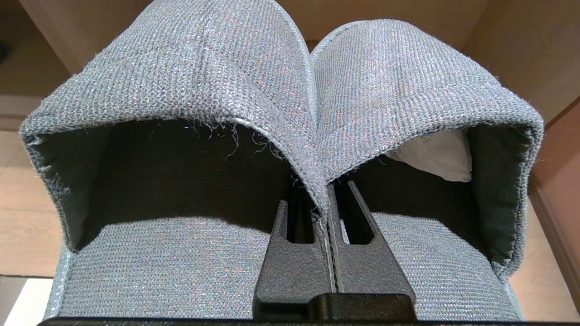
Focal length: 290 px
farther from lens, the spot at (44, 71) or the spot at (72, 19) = the spot at (44, 71)
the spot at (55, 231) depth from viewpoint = 706 millimetres
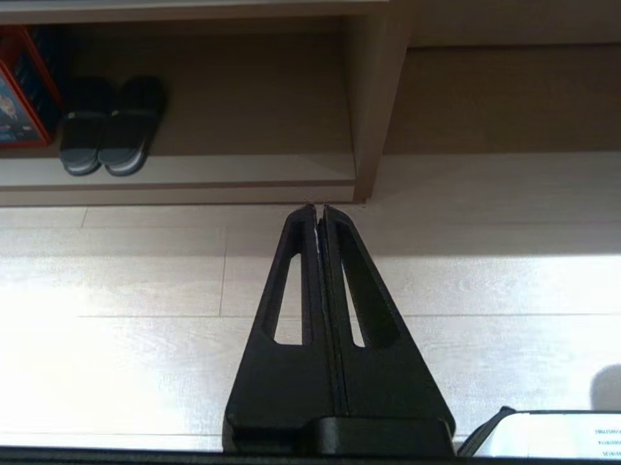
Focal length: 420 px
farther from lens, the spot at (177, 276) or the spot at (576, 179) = the spot at (576, 179)
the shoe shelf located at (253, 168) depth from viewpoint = 844 millimetres
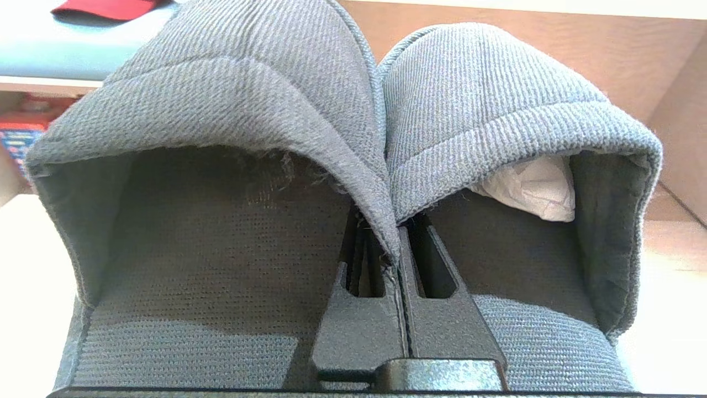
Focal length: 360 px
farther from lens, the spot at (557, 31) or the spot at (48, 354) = the spot at (557, 31)
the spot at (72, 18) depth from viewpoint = 663 millimetres
